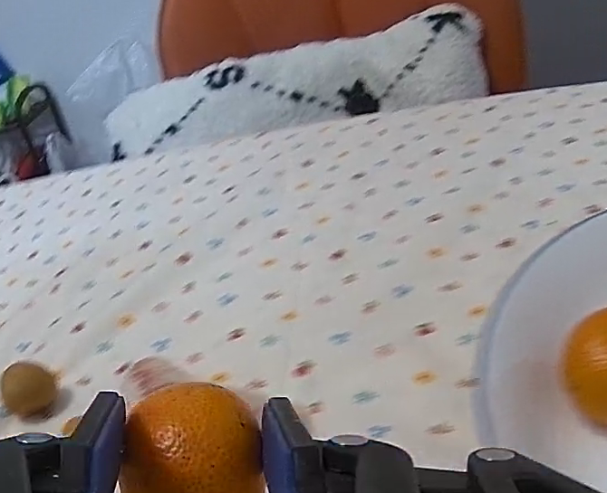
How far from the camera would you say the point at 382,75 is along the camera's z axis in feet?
2.648

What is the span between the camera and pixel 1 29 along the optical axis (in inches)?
74.38

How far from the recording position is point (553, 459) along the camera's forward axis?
0.202 meters

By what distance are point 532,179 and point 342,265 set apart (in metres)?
0.129

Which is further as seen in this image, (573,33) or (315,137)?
(573,33)

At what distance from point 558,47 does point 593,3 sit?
0.171 metres

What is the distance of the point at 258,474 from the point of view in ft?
0.423

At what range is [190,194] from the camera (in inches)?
18.33

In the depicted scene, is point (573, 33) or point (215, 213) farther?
point (573, 33)

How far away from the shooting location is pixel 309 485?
0.099 m

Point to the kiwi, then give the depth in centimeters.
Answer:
[27, 386], 28.7 centimeters

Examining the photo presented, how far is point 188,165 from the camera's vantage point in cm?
50.5

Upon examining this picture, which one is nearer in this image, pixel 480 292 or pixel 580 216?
pixel 480 292

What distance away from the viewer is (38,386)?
0.288 m

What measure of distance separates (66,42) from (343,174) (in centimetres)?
173.9

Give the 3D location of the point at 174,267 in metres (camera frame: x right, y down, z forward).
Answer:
(-0.073, 0.012, 0.381)

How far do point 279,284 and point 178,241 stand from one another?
0.293 ft

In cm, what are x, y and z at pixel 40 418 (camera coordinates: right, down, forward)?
(-12.0, 8.1, 29.0)
